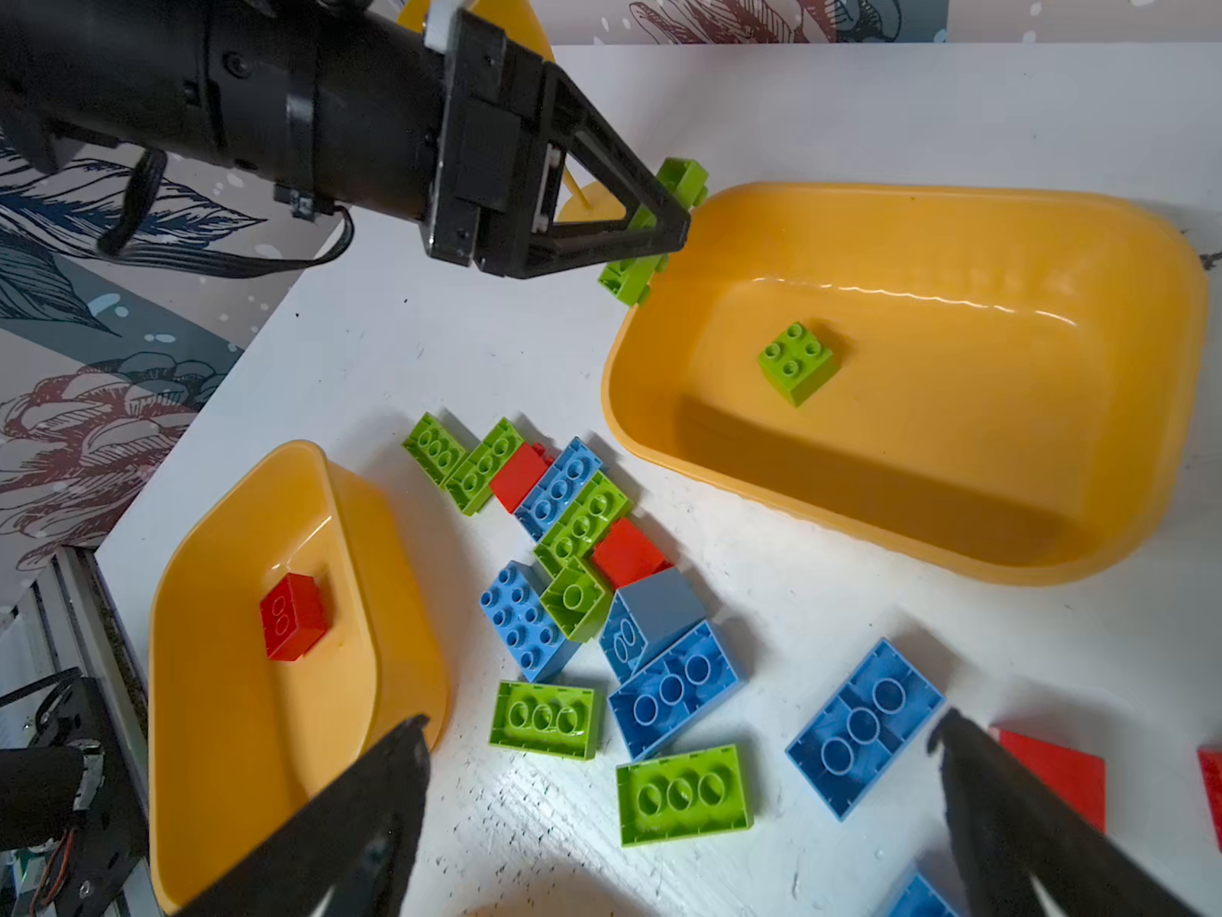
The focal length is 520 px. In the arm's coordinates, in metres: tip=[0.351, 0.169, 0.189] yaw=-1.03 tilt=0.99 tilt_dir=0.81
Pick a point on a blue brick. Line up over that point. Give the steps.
Blue brick: at (884, 704)
Spot straight below the gripper: (814, 736)
Offset right in the image ~ 0.031 m
Offset up in the image ~ 0.012 m
Image right, in the arm's axes = (cos(yaw), sin(yaw)) = (cos(-1.03), sin(-1.03)) = (0.515, -0.857)
Image up, in the arm's axes = (-sin(yaw), cos(yaw)) = (0.857, 0.515)
Move = offset right * image right + offset up * image up = 0.031 * (0.515, -0.857) + 0.012 * (0.857, 0.515) = (0.026, -0.020) m
New position = tip + move = (0.351, 0.169) + (0.026, -0.020) = (0.377, 0.149) m
Length of the move = sqrt(0.026**2 + (-0.020)**2) = 0.033 m
Already lined up (within 0.02 m)? 0.033 >= 0.02, so no
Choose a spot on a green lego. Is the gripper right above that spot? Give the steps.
Green lego: at (680, 797)
Spot straight below the gripper: (814, 736)
Offset right in the image ~ -0.068 m
Offset up in the image ~ -0.023 m
Image right, in the arm's axes = (cos(yaw), sin(yaw)) = (cos(-1.03), sin(-1.03)) = (0.515, -0.857)
Image up, in the arm's axes = (-sin(yaw), cos(yaw)) = (0.857, 0.515)
Move = offset right * image right + offset up * image up = -0.068 * (0.515, -0.857) + (-0.023) * (0.857, 0.515) = (-0.055, 0.046) m
New position = tip + move = (0.351, 0.169) + (-0.055, 0.046) = (0.296, 0.215) m
Length of the move = sqrt((-0.055)**2 + 0.046**2) = 0.072 m
Lined up (within 0.02 m)? 0.072 >= 0.02, so no
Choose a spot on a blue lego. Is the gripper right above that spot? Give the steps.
Blue lego: at (538, 644)
Spot straight below the gripper: (814, 736)
Offset right in the image ~ -0.149 m
Offset up in the image ~ 0.044 m
Image right, in the arm's axes = (cos(yaw), sin(yaw)) = (cos(-1.03), sin(-1.03)) = (0.515, -0.857)
Image up, in the arm's axes = (-sin(yaw), cos(yaw)) = (0.857, 0.515)
Move = offset right * image right + offset up * image up = -0.149 * (0.515, -0.857) + 0.044 * (0.857, 0.515) = (-0.039, 0.150) m
New position = tip + move = (0.351, 0.169) + (-0.039, 0.150) = (0.312, 0.319) m
Length of the move = sqrt((-0.039)**2 + 0.150**2) = 0.155 m
Lined up (within 0.02 m)? 0.155 >= 0.02, so no
